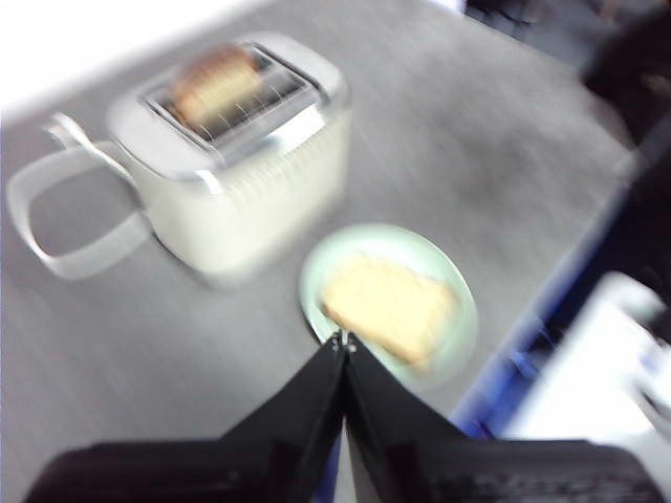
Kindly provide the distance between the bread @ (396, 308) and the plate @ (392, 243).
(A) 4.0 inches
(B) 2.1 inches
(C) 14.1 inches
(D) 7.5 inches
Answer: A
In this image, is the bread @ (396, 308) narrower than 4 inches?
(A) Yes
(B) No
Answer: B
